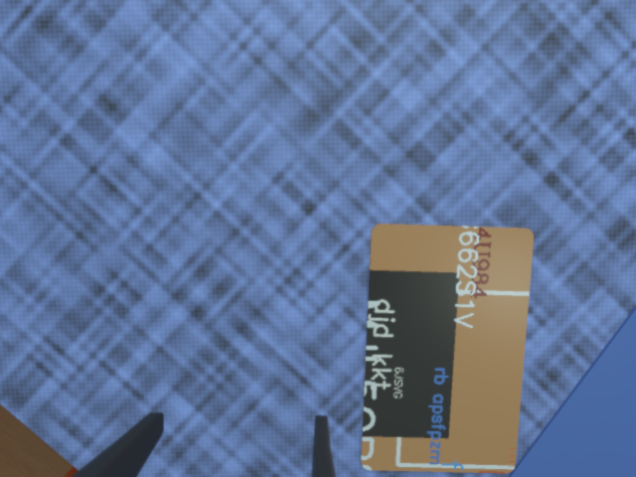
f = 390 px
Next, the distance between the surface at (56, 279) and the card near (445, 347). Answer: 0.132 m
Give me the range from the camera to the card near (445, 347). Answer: 0.132 m
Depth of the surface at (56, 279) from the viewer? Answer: 0.130 m
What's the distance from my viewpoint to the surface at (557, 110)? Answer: 0.127 m
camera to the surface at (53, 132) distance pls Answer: 0.126 m
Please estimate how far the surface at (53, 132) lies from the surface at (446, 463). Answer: 0.172 m
